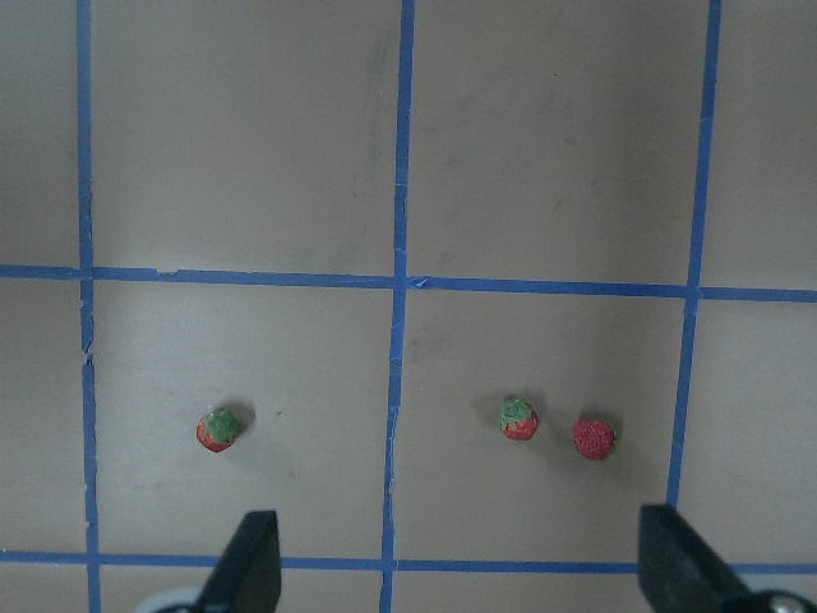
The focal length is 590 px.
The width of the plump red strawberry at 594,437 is 3.2 cm.
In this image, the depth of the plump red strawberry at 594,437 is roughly 46.5 cm.
